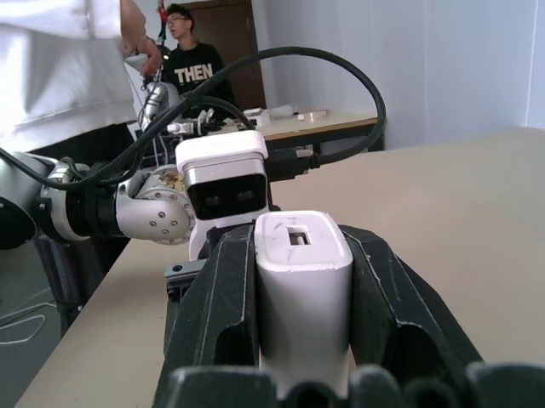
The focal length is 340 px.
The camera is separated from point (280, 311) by 7.5 cm.
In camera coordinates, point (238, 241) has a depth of 7.9 cm.
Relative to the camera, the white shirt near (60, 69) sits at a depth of 84.3 cm.
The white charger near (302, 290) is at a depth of 7.2 cm.
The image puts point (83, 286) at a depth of 98.2 cm.
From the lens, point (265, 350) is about 7.8 cm away.
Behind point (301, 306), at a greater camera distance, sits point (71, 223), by 20.5 cm.
